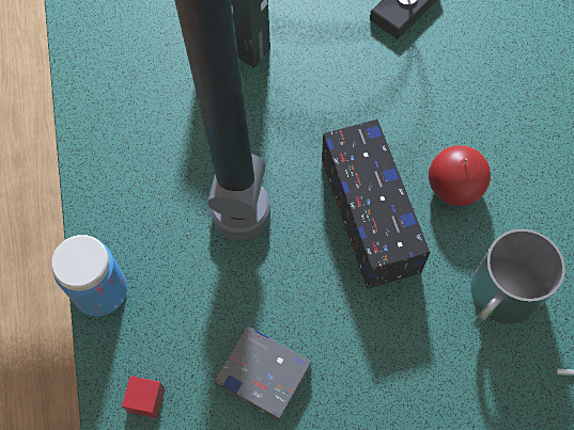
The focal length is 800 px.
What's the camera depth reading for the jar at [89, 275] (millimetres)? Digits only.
906

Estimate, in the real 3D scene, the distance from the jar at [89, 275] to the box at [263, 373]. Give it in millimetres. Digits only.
233

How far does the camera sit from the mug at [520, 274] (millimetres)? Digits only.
1015

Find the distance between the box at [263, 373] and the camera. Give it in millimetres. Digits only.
946

